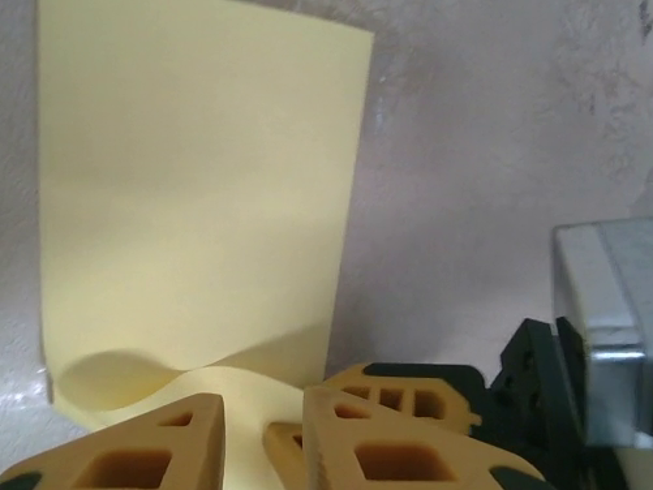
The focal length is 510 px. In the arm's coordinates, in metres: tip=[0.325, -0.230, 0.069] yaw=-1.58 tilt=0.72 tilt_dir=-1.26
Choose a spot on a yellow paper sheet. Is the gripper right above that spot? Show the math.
Yellow paper sheet: at (201, 115)
Going straight down, the gripper lands at: (131, 318)
Gap right in the image ~ 0.022 m
Gap up in the image ~ 0.051 m
Image right, in the arm's axes = (cos(yaw), sin(yaw)) = (cos(-1.58), sin(-1.58)) = (-0.009, -1.000)
Image up, in the arm's axes = (-sin(yaw), cos(yaw)) = (1.000, -0.009)
Move = gap right * image right + gap up * image up = 0.022 * (-0.009, -1.000) + 0.051 * (1.000, -0.009) = (0.051, -0.022) m
New position = tip + move = (0.325, -0.230) + (0.051, -0.022) = (0.376, -0.252) m
Distance to move = sqrt(0.051**2 + (-0.022)**2) = 0.056 m
Lined up (within 0.02 m)? 0.056 >= 0.02, so no
